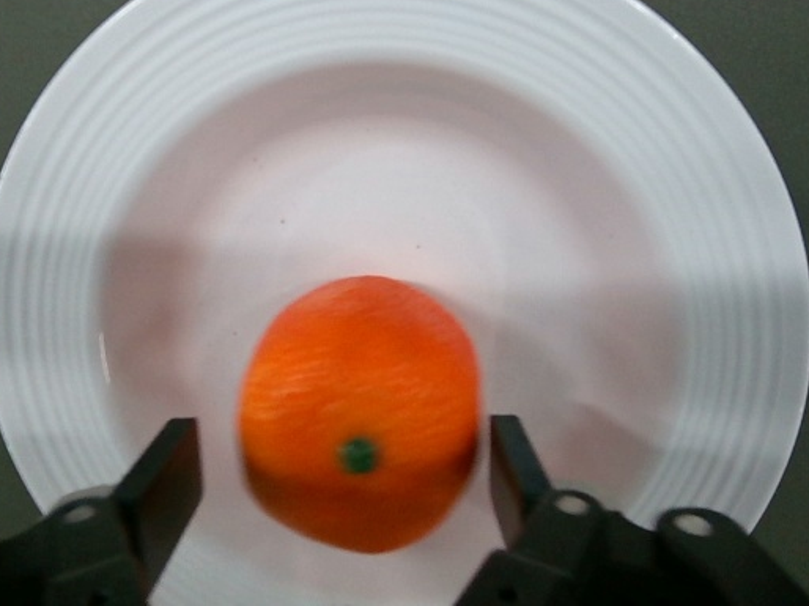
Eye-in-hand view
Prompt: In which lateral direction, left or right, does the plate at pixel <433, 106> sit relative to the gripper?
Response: right

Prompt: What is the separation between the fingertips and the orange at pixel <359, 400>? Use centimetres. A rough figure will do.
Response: 4

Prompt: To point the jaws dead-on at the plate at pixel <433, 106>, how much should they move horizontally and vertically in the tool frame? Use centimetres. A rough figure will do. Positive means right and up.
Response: [2, 10]

